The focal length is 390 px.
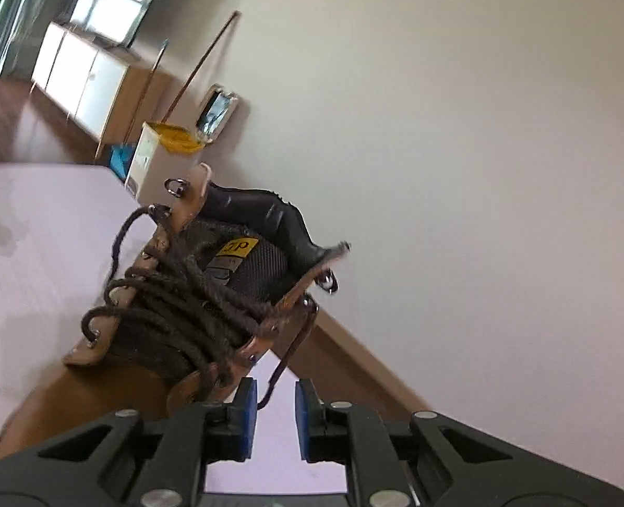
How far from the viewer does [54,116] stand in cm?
225.1

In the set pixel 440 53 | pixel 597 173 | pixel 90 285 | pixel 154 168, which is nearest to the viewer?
pixel 90 285

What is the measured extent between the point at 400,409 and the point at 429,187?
0.932 meters

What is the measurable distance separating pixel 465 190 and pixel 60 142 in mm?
2242

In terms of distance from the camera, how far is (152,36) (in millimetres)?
2074

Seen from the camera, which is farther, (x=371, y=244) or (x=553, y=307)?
(x=371, y=244)

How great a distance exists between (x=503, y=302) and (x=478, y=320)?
127 millimetres

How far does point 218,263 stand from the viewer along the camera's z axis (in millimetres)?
233

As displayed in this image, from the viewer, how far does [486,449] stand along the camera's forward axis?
0.070m

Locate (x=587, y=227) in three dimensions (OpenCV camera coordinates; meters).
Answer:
(1.024, -0.131, 1.174)

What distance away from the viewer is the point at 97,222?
0.399 m

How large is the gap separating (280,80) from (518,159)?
1.108 m

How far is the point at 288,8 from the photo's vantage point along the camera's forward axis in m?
1.637

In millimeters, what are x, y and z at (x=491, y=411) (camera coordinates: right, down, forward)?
(770, 631, 1404)

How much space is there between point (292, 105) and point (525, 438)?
1.787 metres

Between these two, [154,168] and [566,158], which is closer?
[566,158]

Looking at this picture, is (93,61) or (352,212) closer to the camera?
(352,212)

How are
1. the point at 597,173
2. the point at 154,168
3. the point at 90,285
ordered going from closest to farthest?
1. the point at 90,285
2. the point at 597,173
3. the point at 154,168

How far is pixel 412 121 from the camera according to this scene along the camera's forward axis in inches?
57.48

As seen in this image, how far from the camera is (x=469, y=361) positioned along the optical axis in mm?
1445

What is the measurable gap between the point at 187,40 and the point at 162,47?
0.505 ft

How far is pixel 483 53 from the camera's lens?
1273 mm

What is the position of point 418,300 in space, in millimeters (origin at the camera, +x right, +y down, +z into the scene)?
(435, 184, 1536)
